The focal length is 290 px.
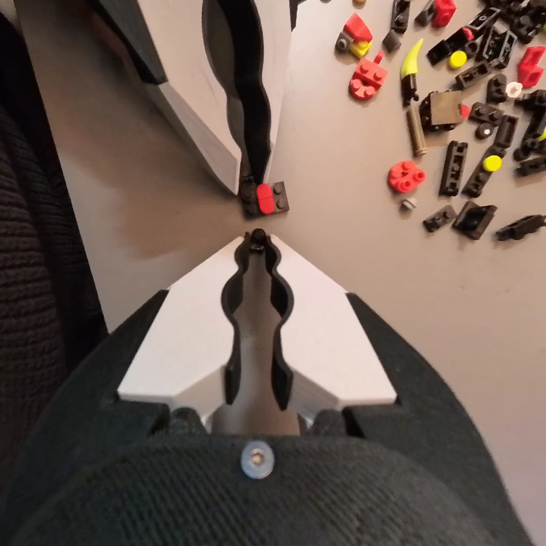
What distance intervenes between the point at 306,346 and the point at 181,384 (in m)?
0.033

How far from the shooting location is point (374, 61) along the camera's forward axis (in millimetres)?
146

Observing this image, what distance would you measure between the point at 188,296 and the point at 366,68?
14.5 cm

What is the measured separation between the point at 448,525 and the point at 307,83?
0.176 meters

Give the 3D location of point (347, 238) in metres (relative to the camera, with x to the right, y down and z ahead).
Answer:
(0.041, -0.020, 0.162)

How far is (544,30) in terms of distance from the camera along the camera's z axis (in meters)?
0.156

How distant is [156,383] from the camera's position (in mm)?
66

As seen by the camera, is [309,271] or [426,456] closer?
[426,456]

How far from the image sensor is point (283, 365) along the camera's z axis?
73 mm

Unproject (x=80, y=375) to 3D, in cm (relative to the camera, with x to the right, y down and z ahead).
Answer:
(-4.6, 2.4, 6.7)

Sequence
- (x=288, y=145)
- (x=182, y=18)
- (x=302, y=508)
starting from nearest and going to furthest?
1. (x=302, y=508)
2. (x=182, y=18)
3. (x=288, y=145)

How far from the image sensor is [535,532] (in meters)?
0.186

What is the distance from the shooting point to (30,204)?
0.138 m

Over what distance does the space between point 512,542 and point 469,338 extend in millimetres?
146

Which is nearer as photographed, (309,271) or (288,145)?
(309,271)

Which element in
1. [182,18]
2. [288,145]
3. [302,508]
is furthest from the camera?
[288,145]

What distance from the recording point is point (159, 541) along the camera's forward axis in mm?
42

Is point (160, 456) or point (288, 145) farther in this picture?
point (288, 145)

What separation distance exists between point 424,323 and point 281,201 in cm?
10.8

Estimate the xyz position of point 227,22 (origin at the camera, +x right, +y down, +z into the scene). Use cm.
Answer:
(-1.8, -10.0, 10.9)

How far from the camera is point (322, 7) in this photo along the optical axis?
14.8cm

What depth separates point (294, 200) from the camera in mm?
158

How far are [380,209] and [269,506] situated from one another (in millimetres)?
149
